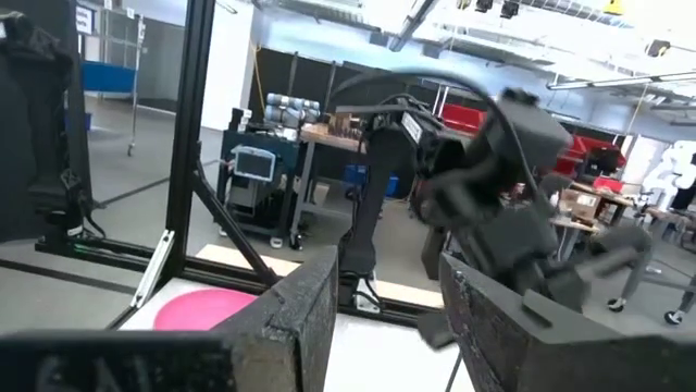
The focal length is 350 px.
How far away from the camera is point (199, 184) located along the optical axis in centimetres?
65.9

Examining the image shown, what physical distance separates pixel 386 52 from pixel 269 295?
4.957 metres

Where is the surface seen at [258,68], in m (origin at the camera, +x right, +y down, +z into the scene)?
(-1.074, -1.533, 4.174)

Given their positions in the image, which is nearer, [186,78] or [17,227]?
[186,78]

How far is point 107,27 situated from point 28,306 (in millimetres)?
3075

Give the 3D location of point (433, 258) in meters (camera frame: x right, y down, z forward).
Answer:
(0.704, 0.509, 2.937)

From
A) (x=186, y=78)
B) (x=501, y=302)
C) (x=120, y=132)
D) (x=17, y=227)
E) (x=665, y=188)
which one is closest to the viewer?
(x=501, y=302)

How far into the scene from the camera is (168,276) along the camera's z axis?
0.697 meters

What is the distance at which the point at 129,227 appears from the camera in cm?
258.5

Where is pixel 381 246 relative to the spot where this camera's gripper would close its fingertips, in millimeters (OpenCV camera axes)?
(288, 436, 3154)

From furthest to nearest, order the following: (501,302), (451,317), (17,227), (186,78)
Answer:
(17,227) > (186,78) > (451,317) > (501,302)

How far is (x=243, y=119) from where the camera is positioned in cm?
260.1

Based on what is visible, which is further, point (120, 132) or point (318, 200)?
point (120, 132)

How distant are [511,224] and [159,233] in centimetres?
279.5

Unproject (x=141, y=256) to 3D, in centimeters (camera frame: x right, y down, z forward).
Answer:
(-43.5, 12.4, 73.6)

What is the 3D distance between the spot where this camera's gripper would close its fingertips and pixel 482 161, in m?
0.225

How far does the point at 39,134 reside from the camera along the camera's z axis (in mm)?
598

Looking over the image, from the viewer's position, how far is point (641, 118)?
14.594 feet

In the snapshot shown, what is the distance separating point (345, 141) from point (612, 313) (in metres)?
2.588

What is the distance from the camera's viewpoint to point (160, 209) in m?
2.982

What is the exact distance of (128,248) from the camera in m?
0.746

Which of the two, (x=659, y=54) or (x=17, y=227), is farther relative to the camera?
(x=659, y=54)

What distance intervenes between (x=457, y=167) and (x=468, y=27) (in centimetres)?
467.2

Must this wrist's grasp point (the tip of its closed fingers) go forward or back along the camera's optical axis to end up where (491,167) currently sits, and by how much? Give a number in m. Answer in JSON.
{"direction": "forward", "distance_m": 0.186}

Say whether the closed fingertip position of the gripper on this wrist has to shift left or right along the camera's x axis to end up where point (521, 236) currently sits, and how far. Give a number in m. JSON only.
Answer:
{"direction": "right", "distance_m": 0.121}

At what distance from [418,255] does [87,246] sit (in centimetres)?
283.2

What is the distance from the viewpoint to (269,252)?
262.6 centimetres
